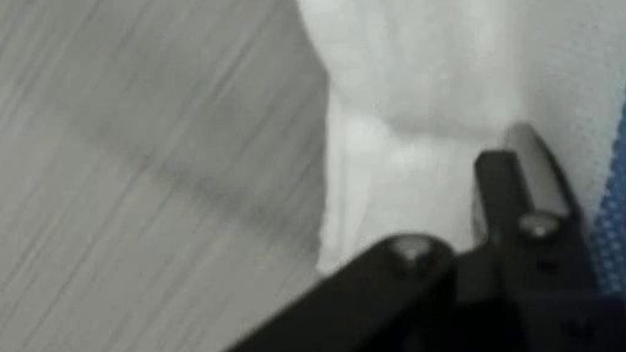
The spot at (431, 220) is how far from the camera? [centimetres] 16.9 cm
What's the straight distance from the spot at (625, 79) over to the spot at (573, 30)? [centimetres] 1.1 cm
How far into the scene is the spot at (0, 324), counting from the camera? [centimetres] 24.4 cm
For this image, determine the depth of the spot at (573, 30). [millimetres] 137 mm
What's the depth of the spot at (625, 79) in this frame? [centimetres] 13.5 cm
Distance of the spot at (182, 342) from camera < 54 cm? Yes
